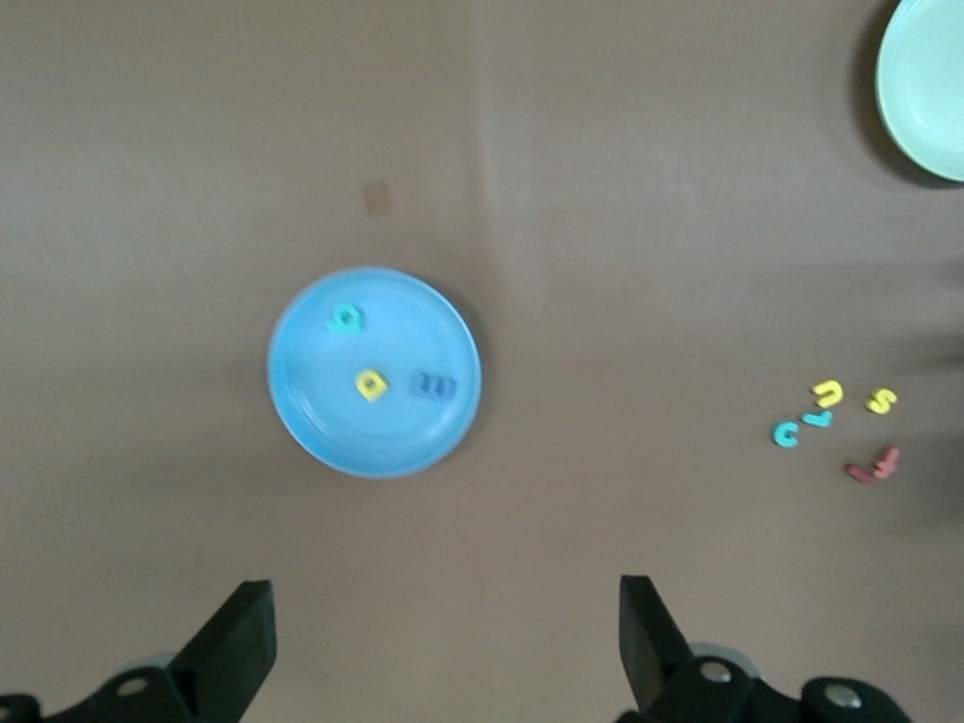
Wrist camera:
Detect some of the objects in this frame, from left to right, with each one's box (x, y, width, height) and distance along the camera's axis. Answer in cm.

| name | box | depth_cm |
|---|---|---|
| blue plate | [268, 268, 214, 209] | 56.3 |
| yellow letter | [355, 369, 34, 33] | 56.4 |
| yellow letter | [812, 380, 32, 28] | 57.1 |
| yellow letter | [866, 389, 32, 27] | 57.2 |
| blue plate | [877, 0, 87, 181] | 51.4 |

